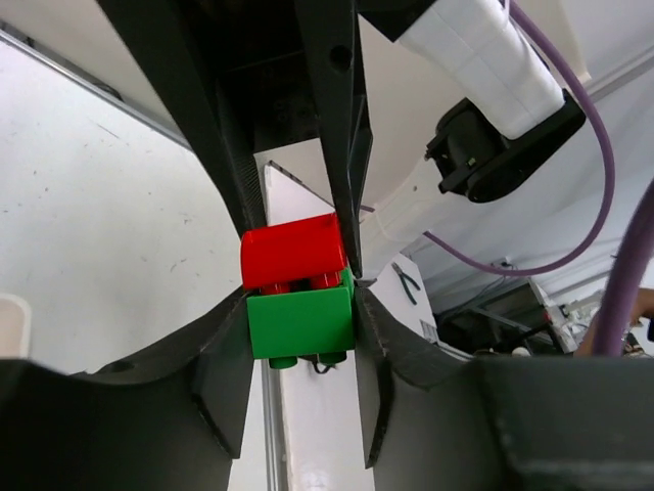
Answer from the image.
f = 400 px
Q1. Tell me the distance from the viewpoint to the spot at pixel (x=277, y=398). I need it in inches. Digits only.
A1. 21.2

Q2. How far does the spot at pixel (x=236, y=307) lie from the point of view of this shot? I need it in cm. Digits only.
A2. 11.9

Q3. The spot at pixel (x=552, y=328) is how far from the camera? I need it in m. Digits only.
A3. 2.219

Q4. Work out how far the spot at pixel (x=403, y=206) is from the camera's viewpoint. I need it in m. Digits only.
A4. 0.466

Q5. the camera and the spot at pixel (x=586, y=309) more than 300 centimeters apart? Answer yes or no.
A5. no

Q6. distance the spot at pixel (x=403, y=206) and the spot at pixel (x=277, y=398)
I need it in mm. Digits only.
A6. 303

